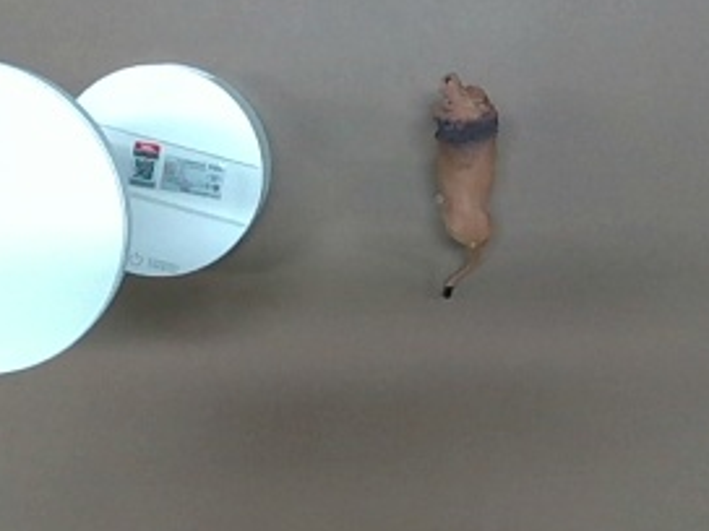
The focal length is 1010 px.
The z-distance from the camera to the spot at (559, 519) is 617 mm.
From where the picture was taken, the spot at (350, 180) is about 580 mm away.
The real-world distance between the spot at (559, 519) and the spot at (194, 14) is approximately 367 mm.
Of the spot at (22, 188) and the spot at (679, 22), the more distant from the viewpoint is the spot at (679, 22).
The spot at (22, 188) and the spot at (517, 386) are 339 mm apart.
